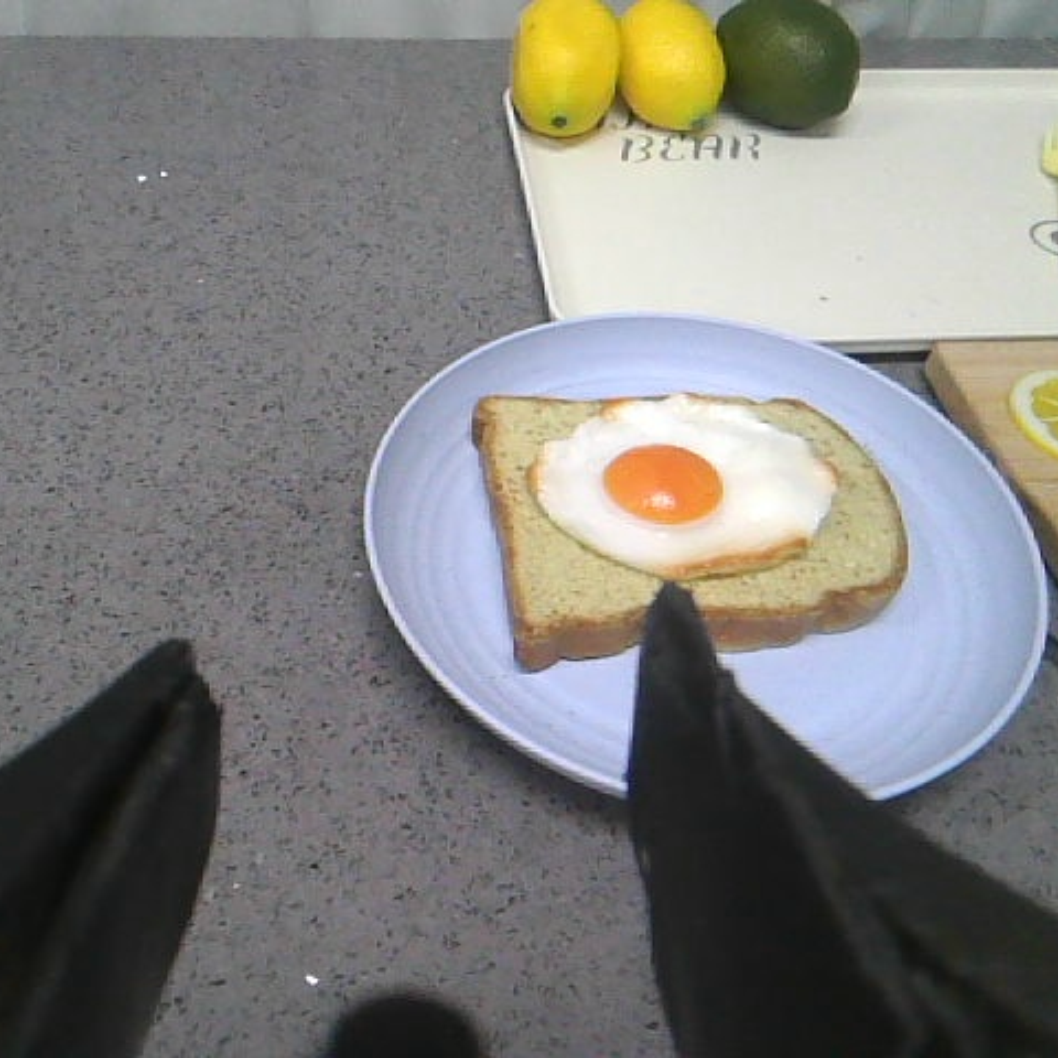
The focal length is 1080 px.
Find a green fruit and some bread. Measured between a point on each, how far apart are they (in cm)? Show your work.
Green fruit: pixel (787, 49), depth ≈ 59.1 cm
Bread: pixel (578, 605), depth ≈ 34.8 cm
Offset across the image ≈ 30.9 cm
Depth offset = 59.1 − 34.8 = 24.3 cm
Straight-line distance = √(offset across the image² + depth offset²) = √(30.9² + 24.3²) = 39.3 cm
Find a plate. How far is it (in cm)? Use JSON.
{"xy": [895, 699], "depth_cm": 34.7}
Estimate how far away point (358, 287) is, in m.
0.515
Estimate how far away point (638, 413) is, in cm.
40.3
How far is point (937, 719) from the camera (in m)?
0.332
